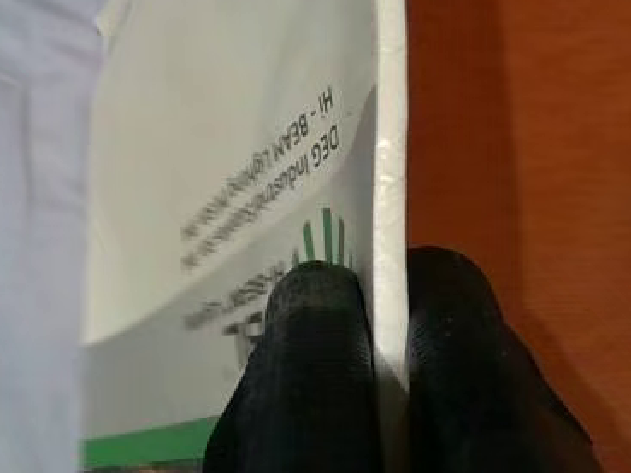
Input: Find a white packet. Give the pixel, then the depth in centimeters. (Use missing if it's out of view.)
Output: (240,140), 14.2 centimeters
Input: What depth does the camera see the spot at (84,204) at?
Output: 25.8 centimeters
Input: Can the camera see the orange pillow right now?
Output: nope
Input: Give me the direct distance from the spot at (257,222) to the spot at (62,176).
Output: 16.0 centimeters
